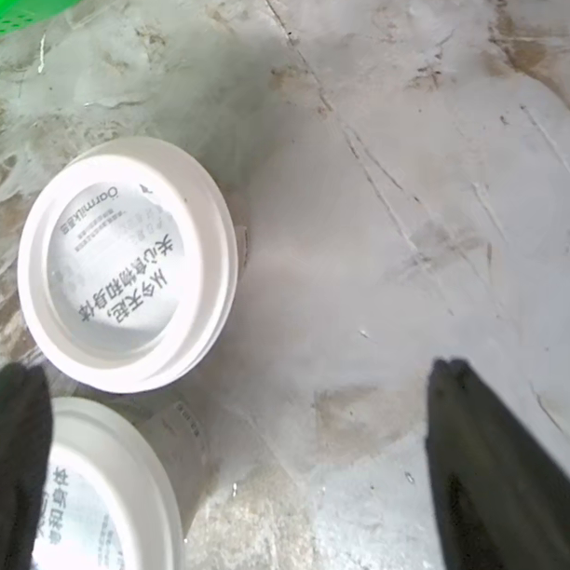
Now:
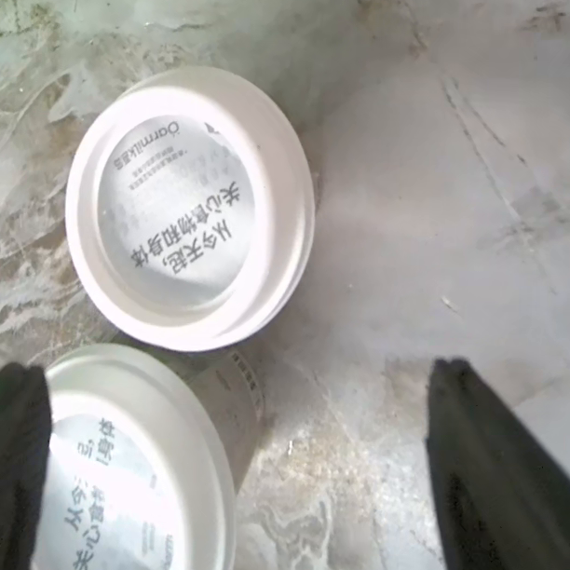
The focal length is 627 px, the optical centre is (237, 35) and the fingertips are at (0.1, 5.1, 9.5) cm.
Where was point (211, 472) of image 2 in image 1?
[161, 512]
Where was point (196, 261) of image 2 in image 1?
[137, 309]
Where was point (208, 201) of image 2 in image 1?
[145, 254]
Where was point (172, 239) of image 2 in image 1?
[115, 292]
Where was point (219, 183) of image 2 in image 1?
[154, 237]
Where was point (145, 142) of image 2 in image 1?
[88, 206]
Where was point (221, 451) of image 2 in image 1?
[169, 491]
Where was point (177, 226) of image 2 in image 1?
[119, 279]
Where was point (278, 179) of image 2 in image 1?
[205, 227]
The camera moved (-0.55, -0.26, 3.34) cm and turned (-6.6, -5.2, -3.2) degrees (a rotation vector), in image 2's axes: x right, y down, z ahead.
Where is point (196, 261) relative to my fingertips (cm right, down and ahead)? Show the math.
In image 1: (137, 309)
Lens distortion: small, but non-square pixels can throw off triangulation
Depth ≈ 17.4 cm
Right of the camera ≈ -1.1 cm
Down from the camera ≈ 5.8 cm
Offset = (right, down, depth) − fingertips = (-1.1, 5.8, 17.4) − (0.1, 5.1, 9.5) = (-1.2, 0.7, 7.9) cm
Between the fingers? no
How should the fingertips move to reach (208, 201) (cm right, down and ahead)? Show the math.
In image 1: (145, 254)
Lens distortion: small, but non-square pixels can throw off triangulation
Depth ≈ 17.3 cm
Right of the camera ≈ -0.8 cm
Down from the camera ≈ 4.3 cm
Offset = (right, down, depth) − fingertips = (-0.8, 4.3, 17.3) − (0.1, 5.1, 9.5) = (-0.9, -0.8, 7.8) cm
Between the fingers? no
